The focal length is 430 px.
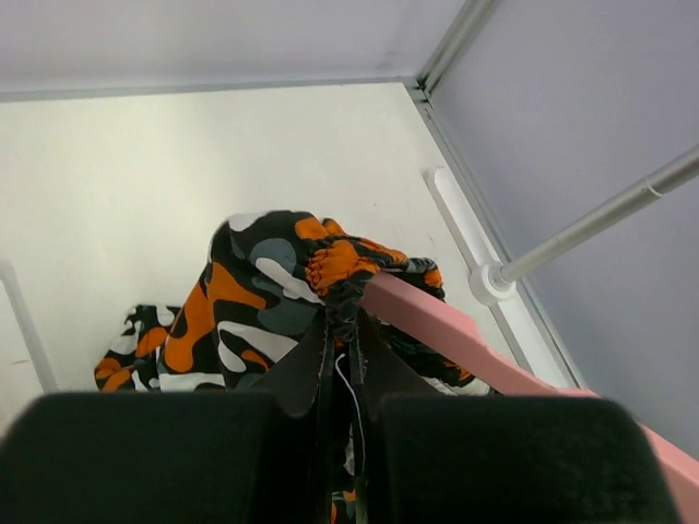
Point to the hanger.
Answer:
[464, 338]

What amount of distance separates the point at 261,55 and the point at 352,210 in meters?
0.248

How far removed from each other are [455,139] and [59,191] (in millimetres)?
586

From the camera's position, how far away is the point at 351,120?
2.078ft

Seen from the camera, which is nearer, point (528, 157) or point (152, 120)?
point (152, 120)

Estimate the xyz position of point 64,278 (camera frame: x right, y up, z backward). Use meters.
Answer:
(-0.276, -0.013, -0.407)

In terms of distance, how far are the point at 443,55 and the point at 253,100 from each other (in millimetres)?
341

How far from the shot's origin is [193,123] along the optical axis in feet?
1.749

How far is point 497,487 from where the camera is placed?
0.030 metres

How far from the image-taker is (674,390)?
20.57 inches

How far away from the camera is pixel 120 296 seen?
41.8cm

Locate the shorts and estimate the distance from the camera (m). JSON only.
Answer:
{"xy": [268, 289], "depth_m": 0.158}

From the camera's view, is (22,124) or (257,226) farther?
(22,124)

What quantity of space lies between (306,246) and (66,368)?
35.0cm

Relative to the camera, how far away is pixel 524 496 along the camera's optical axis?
0.030 meters

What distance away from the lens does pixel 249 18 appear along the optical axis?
1.699ft

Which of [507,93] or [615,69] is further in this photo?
[507,93]

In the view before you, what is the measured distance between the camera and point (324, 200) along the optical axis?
555 mm

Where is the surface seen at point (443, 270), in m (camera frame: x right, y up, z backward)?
(0.126, -0.006, -0.579)
